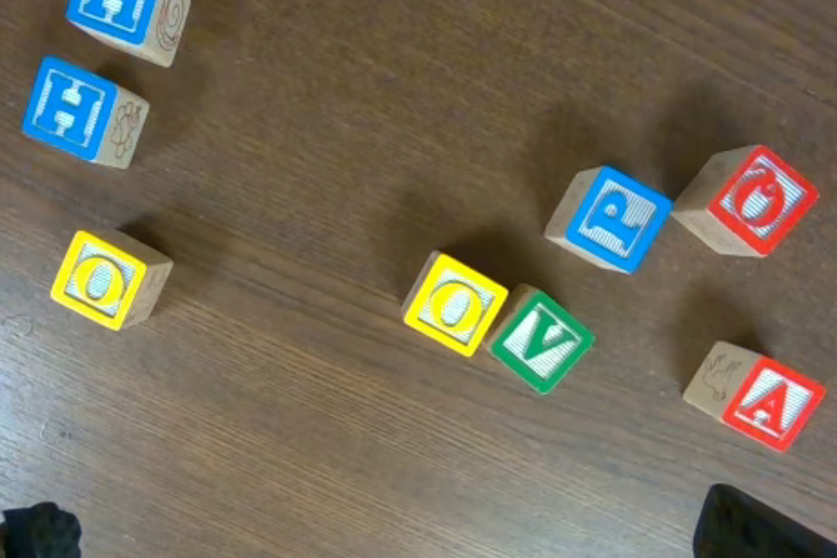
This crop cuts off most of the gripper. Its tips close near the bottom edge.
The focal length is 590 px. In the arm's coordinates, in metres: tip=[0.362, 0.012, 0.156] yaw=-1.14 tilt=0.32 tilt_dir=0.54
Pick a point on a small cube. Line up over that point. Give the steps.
Small cube: pixel (84, 113)
Going straight down, the gripper lands at: (381, 350)
Gap right in the image: about -0.109 m
Gap up in the image: about 0.093 m
Image right, in the arm's axes = (cos(yaw), sin(yaw)) = (cos(-1.14), sin(-1.14)) = (0.418, -0.909)
Image up, in the arm's axes = (-sin(yaw), cos(yaw)) = (0.909, 0.418)
Move = gap right * image right + gap up * image up = -0.109 * (0.418, -0.909) + 0.093 * (0.909, 0.418) = (0.039, 0.138) m
Goal = tip + move = (0.362, 0.012) + (0.039, 0.138) = (0.401, 0.150) m
Length of the move = sqrt(0.039^2 + 0.138^2) = 0.143 m
Lined up already (within 0.02 m)? 0.143 >= 0.02, so no
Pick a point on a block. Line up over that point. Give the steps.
Block: pixel (745, 202)
Going straight down, the gripper lands at: (381, 350)
Gap right in the image: about 0.133 m
Gap up in the image: about 0.062 m
Image right, in the arm's axes = (cos(yaw), sin(yaw)) = (cos(-1.14), sin(-1.14)) = (0.418, -0.909)
Image up, in the arm's axes = (-sin(yaw), cos(yaw)) = (0.909, 0.418)
Move = gap right * image right + gap up * image up = 0.133 * (0.418, -0.909) + 0.062 * (0.909, 0.418) = (0.112, -0.095) m
Goal = tip + move = (0.362, 0.012) + (0.112, -0.095) = (0.474, -0.083) m
Length of the move = sqrt(0.112^2 + (-0.095)^2) = 0.147 m
Lined up already (within 0.02 m)? 0.147 >= 0.02, so no
